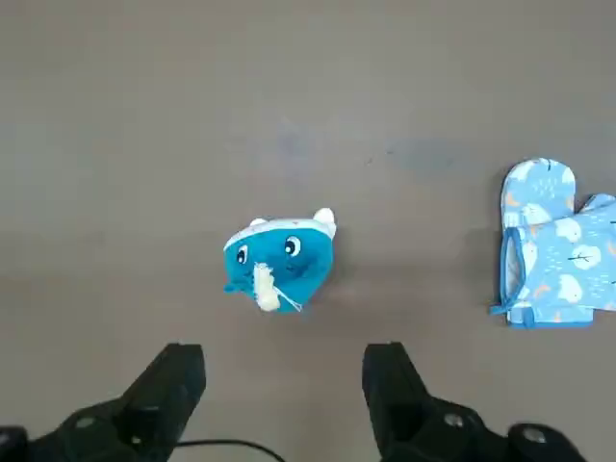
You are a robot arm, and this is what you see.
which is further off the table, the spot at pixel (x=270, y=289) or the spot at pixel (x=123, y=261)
spot at pixel (x=270, y=289)
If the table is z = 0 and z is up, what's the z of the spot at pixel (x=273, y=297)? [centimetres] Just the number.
18.4
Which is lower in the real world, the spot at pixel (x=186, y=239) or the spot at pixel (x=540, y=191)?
spot at pixel (x=186, y=239)
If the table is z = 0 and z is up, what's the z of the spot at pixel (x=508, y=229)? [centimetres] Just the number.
2.4
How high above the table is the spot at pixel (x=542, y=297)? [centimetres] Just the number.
2.9
